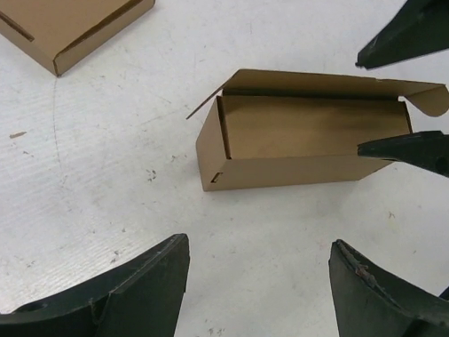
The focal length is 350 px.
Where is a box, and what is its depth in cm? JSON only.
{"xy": [280, 129], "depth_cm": 27.3}
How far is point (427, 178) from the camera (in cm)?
43.9
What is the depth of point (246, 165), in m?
0.275
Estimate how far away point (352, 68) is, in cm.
44.6
